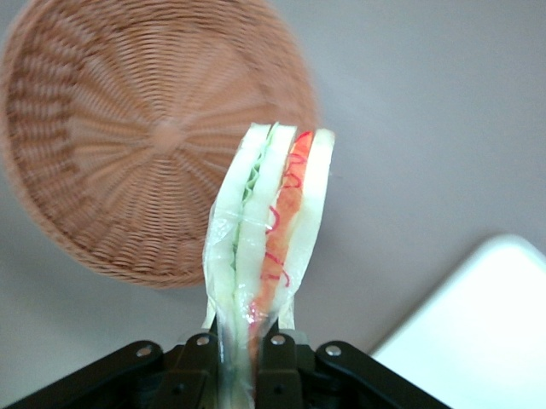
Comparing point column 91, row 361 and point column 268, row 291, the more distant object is point column 91, row 361.
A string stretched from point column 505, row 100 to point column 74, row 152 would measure 43.6 centimetres.
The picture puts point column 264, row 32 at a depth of 27.8 centimetres.
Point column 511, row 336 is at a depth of 36.7 centimetres.
